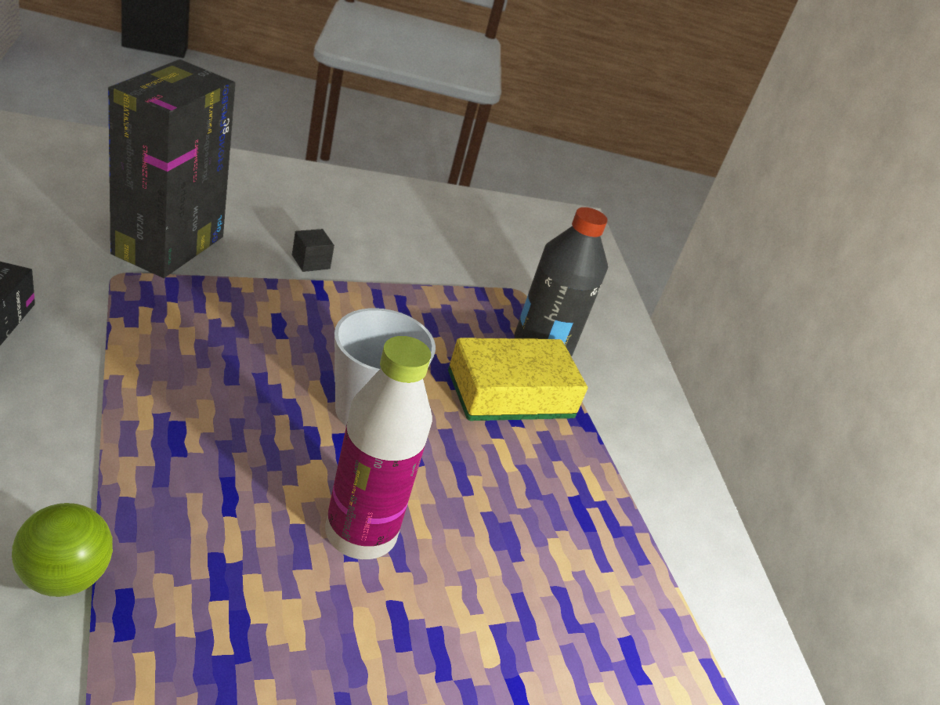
Query: Is it the case that the ball located at (x=62, y=549) lies farther from the camera than the bottle located at (x=566, y=282)? Write 1 for yes and 0 for no.
Result: 0
Query: Distance of the cube located at (x=312, y=250) from the lens?
Result: 0.867 metres.
Query: Please report how much more distance separates the camera from point (x=926, y=124) than from point (x=94, y=518).
Result: 0.259 metres.
